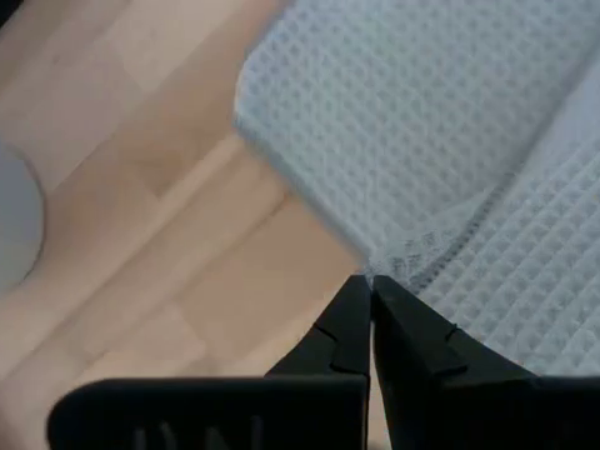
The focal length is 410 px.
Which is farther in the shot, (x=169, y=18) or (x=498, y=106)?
(x=169, y=18)

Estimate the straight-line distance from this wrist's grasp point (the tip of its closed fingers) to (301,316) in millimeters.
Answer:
93

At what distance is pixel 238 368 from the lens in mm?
206

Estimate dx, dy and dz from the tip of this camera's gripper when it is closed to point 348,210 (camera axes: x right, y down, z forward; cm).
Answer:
(0.5, -2.7, 7.9)

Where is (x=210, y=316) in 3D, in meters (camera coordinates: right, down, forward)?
(-0.045, 0.047, 0.210)

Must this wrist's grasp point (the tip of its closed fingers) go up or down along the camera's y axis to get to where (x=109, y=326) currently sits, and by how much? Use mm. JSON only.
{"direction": "down", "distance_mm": 35}

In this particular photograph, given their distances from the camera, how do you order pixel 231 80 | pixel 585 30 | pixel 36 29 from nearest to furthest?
pixel 585 30
pixel 231 80
pixel 36 29

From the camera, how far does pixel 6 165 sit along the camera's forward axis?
23.4 centimetres

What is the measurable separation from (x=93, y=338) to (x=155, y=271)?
0.054 metres

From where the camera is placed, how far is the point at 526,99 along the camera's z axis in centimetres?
16.6

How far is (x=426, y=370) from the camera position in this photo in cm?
5.9

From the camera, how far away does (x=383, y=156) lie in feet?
0.601

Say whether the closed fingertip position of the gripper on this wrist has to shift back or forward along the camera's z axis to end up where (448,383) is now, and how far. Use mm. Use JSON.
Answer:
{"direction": "back", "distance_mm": 54}

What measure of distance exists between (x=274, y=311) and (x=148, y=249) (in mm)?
77

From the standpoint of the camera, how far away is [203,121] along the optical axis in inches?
8.35

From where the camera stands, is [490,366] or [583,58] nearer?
[490,366]

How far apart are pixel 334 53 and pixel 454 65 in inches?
2.18

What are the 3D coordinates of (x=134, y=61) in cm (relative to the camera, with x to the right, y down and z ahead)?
(-8.8, -8.7, 22.3)

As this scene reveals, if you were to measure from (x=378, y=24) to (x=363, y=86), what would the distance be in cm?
2.9

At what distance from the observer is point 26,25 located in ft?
0.794

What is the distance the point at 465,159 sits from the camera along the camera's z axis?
0.172 meters

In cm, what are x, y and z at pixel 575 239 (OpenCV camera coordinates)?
(11.1, 0.6, 15.5)

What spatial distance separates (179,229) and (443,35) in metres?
0.159

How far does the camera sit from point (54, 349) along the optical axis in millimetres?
236

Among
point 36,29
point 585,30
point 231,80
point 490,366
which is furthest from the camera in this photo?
point 36,29

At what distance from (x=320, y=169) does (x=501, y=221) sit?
8.4 cm

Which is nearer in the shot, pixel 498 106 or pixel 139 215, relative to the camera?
pixel 498 106
